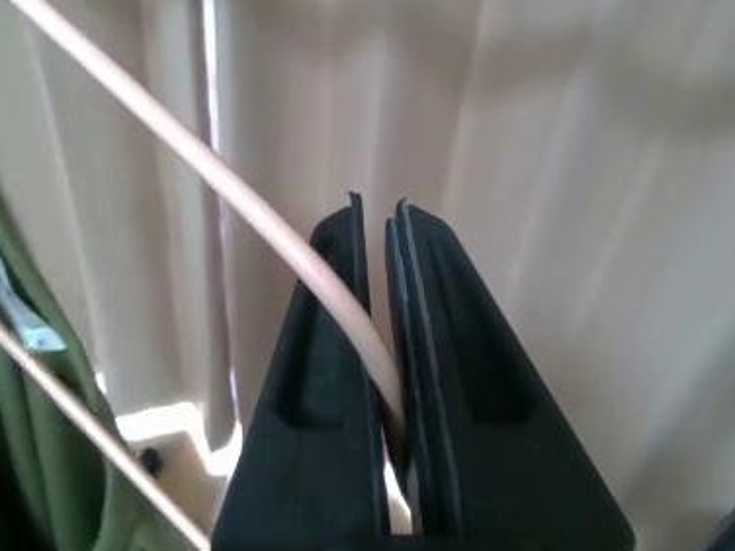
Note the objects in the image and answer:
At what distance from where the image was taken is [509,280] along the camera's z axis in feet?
2.64

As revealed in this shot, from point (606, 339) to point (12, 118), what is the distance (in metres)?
0.81

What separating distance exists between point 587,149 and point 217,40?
15.63 inches

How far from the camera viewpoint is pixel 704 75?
0.59m

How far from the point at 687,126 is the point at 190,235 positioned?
1.947 feet

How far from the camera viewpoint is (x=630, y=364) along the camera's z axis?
874 millimetres

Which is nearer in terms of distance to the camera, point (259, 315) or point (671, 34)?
point (671, 34)

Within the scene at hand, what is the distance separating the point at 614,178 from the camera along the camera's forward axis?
68.1cm

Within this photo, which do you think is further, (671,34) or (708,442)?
(708,442)

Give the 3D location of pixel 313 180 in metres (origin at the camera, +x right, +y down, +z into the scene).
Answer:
(-0.065, -0.113, 0.748)

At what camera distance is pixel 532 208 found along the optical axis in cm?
72.6

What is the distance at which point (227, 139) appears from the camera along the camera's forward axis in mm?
713

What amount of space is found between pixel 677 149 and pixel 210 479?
0.94 m

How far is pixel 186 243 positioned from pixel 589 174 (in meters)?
0.51

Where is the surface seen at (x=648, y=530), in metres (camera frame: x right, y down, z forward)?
(0.467, 0.426, 1.091)

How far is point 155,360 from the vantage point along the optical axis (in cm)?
101.6

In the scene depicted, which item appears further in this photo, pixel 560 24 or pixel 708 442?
pixel 708 442

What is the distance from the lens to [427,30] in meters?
0.61

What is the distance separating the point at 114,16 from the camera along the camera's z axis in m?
0.60

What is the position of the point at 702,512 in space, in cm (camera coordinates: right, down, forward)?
(52.7, 37.4, 103.2)

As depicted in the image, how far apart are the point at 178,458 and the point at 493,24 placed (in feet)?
3.12
